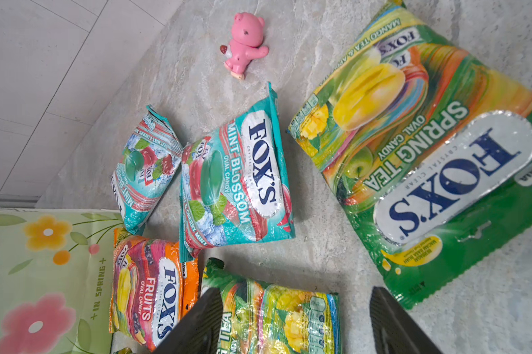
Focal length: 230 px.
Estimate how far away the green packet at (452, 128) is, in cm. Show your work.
Physical span ≈ 15.9 cm
Opposite edges: (375, 15), (522, 230)
Apparent span = sqrt((522 - 375)^2 + (230 - 15)^2) = 260 px
Depth = focal length * physical span / apparent span = 230 * 15.9 / 260 = 14.1 cm
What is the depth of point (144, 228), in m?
0.345
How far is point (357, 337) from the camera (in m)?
0.171
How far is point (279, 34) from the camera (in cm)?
25.7
